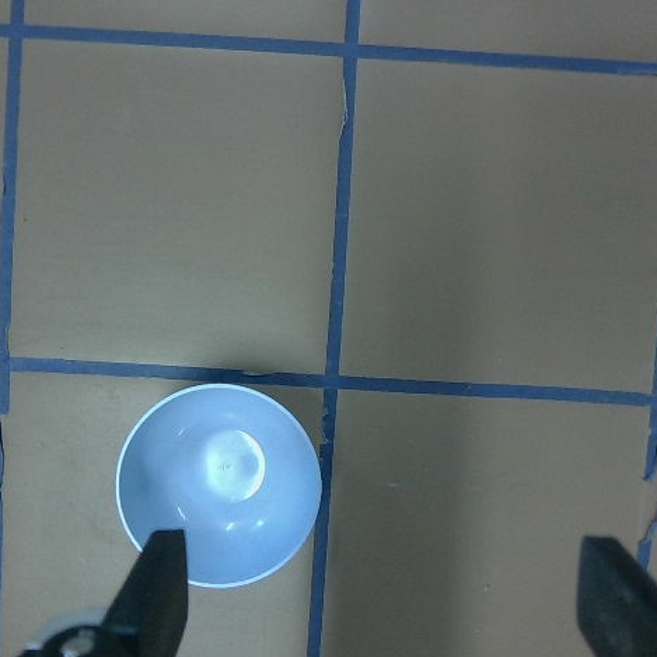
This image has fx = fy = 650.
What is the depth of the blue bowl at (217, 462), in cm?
43.5
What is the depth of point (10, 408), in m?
0.481
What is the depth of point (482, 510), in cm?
48.3
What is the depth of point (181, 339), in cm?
47.9
